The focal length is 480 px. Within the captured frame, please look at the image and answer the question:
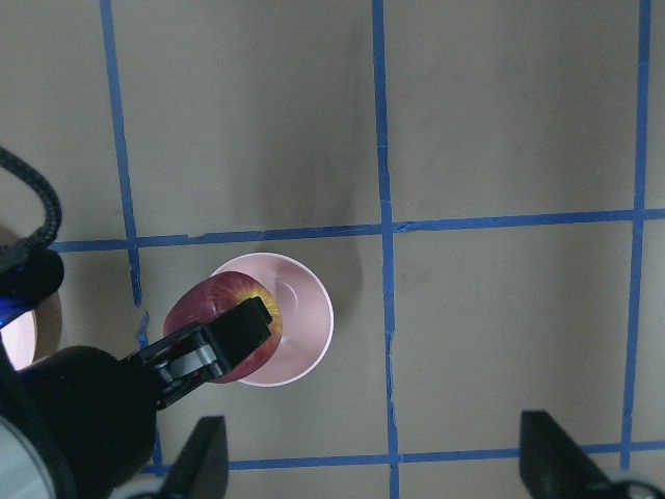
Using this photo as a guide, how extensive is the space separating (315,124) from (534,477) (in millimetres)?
359

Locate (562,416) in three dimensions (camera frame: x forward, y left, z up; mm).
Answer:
(478, -227, -164)

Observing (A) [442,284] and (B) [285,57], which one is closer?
(B) [285,57]

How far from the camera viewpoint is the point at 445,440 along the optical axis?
1.591 feet

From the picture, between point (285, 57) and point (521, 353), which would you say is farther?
point (521, 353)

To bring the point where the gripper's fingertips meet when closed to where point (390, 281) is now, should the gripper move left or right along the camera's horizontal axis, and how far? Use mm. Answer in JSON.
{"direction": "right", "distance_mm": 41}

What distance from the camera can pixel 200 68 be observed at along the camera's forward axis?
16.98 inches

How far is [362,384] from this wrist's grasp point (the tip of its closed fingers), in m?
0.326

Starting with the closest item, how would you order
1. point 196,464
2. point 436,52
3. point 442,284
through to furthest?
point 196,464
point 436,52
point 442,284

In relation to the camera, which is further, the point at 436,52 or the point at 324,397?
the point at 324,397

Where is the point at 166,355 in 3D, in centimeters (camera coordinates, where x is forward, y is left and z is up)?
(24.3, 8.4, -5.2)

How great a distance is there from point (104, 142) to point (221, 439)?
38.4cm

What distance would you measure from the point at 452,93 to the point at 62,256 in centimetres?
39.4

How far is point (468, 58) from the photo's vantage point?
16.79 inches

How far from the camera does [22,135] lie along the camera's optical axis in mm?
443

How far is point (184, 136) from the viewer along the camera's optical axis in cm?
44.1

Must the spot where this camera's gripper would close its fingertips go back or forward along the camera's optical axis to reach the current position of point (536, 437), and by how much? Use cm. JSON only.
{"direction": "back", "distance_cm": 2.6}

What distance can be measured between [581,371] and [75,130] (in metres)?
0.531

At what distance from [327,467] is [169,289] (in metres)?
0.240

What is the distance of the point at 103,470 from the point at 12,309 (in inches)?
3.44

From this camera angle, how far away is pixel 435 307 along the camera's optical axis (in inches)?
18.21

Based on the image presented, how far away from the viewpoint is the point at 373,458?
1.607ft

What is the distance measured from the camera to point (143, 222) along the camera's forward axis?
454 millimetres

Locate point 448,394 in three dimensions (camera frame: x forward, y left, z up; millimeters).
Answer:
(477, -113, -142)

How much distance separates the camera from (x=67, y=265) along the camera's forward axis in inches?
18.18

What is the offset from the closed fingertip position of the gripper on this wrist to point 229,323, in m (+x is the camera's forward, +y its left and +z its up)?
(0.103, 0.069, 0.018)

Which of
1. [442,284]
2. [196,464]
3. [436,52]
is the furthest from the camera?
[442,284]
